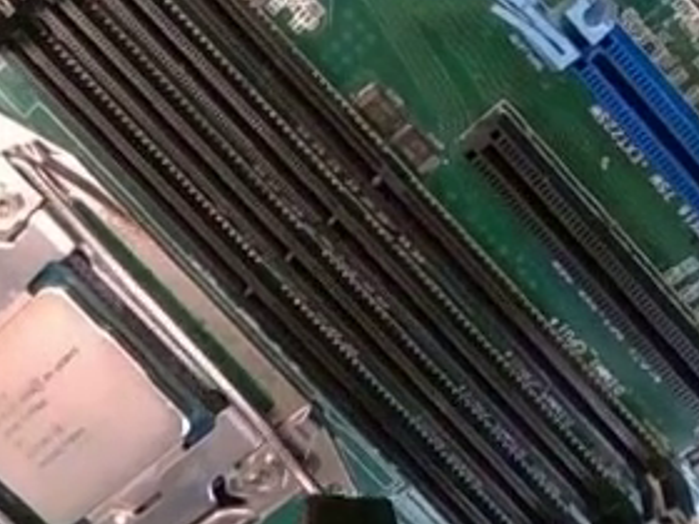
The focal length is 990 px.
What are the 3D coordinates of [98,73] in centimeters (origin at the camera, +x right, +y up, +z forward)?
(-4.2, 3.2, 16.3)

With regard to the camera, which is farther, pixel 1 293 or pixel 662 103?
pixel 1 293

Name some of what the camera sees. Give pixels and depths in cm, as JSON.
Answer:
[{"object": "cpu", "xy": [51, 422], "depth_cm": 18.7}]

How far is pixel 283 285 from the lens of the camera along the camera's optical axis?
0.176m

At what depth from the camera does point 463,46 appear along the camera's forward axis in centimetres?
15.8

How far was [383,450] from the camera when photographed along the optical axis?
0.180m

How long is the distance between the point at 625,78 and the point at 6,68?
0.105 m

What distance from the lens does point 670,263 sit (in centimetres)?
16.5

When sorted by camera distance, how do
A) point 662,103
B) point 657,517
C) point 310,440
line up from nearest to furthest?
1. point 662,103
2. point 657,517
3. point 310,440

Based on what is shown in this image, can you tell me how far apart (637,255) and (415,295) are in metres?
0.037

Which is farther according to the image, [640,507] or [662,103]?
[640,507]

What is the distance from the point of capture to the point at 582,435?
0.576 feet

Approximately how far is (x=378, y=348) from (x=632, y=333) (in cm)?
4.2

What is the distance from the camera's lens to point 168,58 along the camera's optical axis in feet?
0.523

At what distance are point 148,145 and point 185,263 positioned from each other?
0.88 inches

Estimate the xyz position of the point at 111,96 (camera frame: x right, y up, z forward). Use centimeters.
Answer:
(-4.2, 2.9, 16.9)

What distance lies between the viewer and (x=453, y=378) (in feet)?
0.574

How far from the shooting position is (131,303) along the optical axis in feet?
0.580
